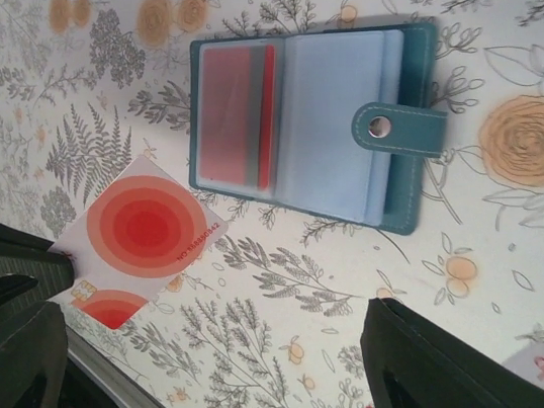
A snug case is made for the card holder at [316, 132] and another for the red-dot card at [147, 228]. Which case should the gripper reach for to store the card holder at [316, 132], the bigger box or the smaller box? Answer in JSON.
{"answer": "the bigger box"}
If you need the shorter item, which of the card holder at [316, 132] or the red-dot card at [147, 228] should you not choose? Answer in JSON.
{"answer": "the card holder"}
